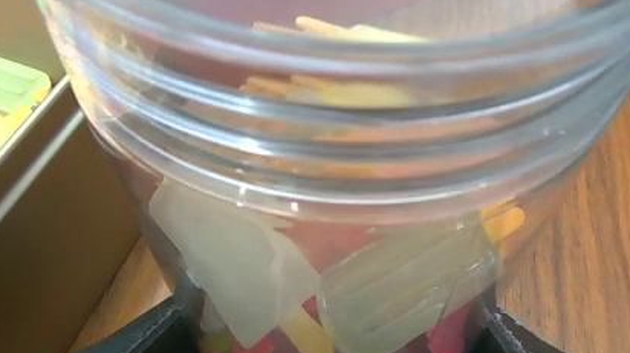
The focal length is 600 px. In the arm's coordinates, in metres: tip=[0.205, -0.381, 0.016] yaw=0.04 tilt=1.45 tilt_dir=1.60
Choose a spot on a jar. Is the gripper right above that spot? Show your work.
Jar: pixel (350, 54)
Spot straight below the gripper: (334, 319)
Gap right in the picture ≈ -0.003 m
Gap up in the picture ≈ -0.029 m (measured in the arm's xy plane; from this camera angle, the point appears above the landing spot)
Picture right, in the arm's axes = (cos(yaw), sin(yaw)) = (cos(0.04), sin(0.04)) = (0.999, 0.040)
Picture up, in the arm's axes = (-sin(yaw), cos(yaw)) = (-0.040, 0.999)
Move = gap right * picture right + gap up * picture up = -0.003 * (0.999, 0.040) + (-0.029) * (-0.040, 0.999) = (-0.002, -0.029) m
Target = tip + move = (0.205, -0.381) + (-0.002, -0.029) = (0.203, -0.410) m
Distance to move = sqrt((-0.002)^2 + (-0.029)^2) = 0.029 m
Lined up (within 0.02 m)? 0.029 >= 0.02, so no
